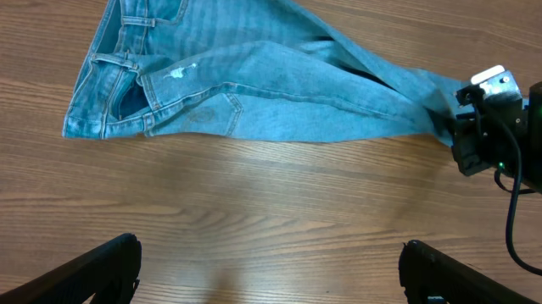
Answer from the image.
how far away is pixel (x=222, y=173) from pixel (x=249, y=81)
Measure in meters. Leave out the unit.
0.150
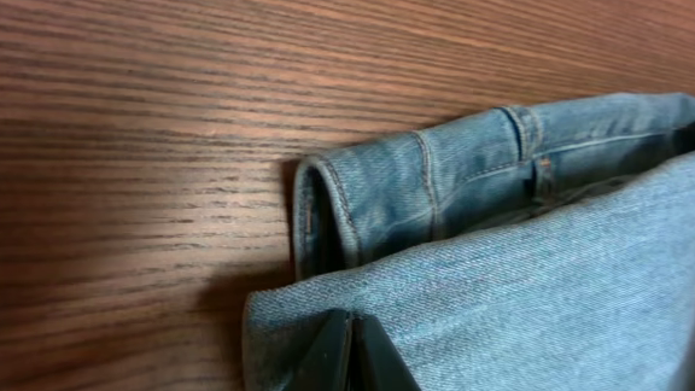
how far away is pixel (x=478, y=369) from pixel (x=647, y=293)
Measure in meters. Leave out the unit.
0.090
